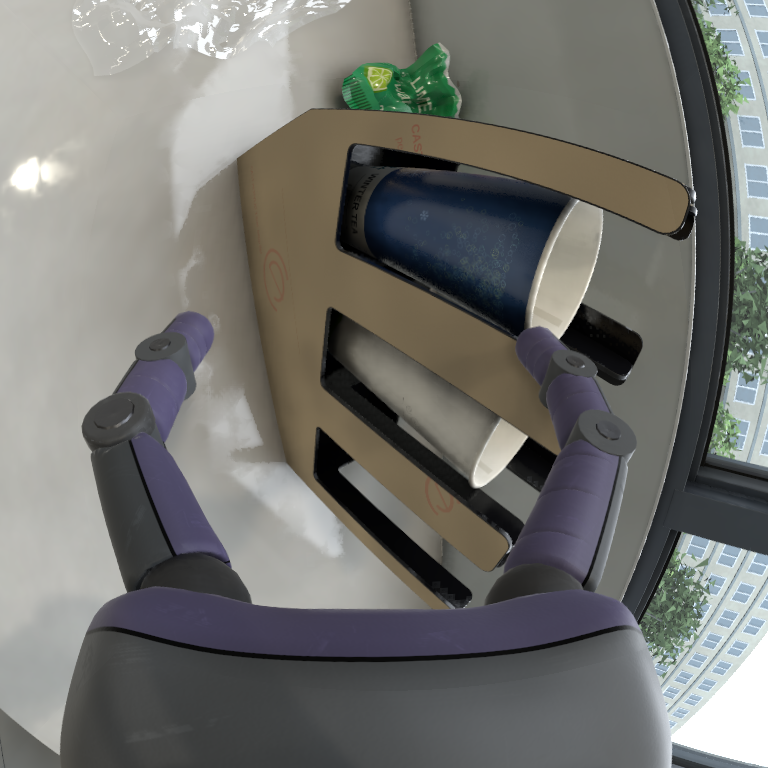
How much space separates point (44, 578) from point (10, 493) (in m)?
0.08

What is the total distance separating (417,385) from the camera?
233 mm

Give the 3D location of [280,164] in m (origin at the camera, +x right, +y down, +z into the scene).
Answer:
(-0.071, -0.151, 0.234)

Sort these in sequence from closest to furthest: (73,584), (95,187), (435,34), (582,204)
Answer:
(582,204)
(95,187)
(73,584)
(435,34)

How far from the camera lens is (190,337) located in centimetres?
11.5

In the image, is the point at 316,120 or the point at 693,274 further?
the point at 693,274

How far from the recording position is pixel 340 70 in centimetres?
31.8

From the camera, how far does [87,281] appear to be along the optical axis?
21.5cm

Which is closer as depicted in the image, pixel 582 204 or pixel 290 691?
pixel 290 691

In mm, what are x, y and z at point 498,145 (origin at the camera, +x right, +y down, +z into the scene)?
(46, -95, 131)

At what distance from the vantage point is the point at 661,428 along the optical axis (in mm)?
321

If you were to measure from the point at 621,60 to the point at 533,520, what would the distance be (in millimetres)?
420

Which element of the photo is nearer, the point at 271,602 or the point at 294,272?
the point at 294,272

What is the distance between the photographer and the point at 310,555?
16.18 inches

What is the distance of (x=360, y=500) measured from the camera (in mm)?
345

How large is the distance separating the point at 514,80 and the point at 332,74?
0.19 metres

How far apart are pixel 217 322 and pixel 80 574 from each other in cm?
25.0

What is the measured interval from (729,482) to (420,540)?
43.7cm

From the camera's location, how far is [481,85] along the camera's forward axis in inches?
13.52

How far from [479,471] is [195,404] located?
227 mm

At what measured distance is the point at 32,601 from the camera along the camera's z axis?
0.20m

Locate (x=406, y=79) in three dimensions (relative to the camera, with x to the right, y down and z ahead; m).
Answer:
(0.025, -0.334, 0.338)

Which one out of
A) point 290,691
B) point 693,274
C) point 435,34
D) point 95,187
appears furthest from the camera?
point 435,34
